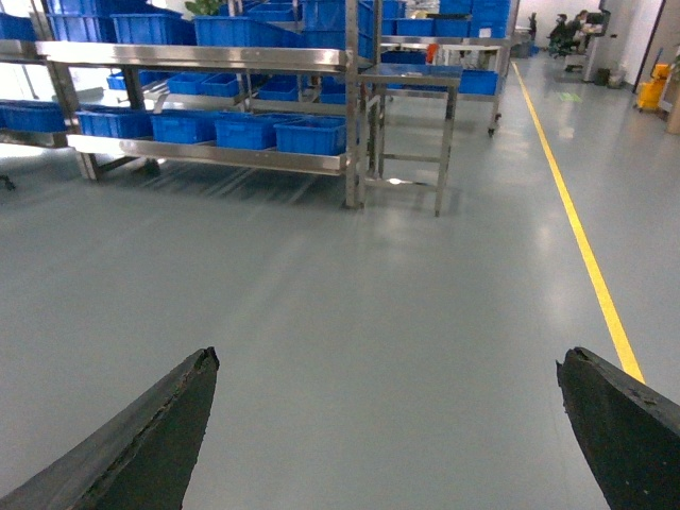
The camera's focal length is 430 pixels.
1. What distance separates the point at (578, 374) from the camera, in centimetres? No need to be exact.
9 cm
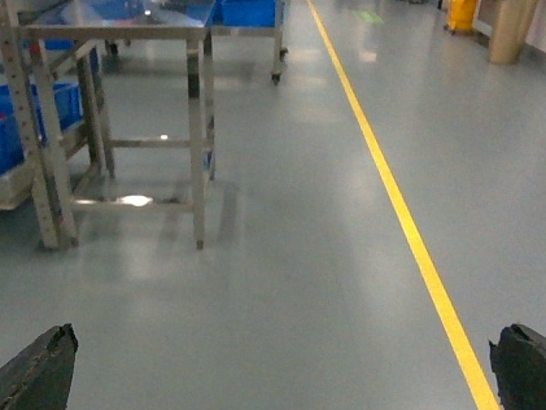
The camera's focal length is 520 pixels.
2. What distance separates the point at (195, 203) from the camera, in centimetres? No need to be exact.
178 cm
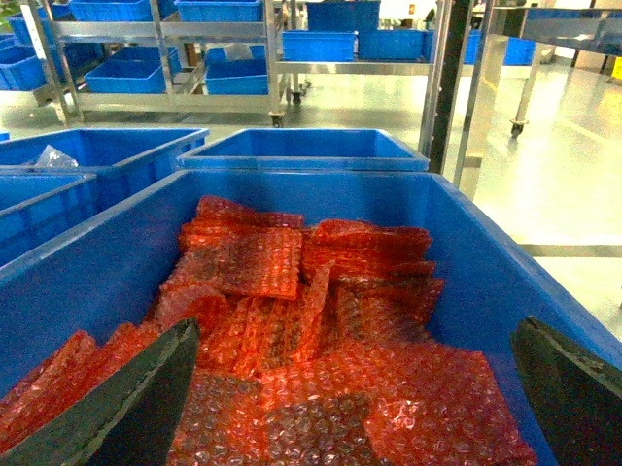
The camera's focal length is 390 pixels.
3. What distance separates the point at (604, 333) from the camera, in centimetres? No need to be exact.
19 cm
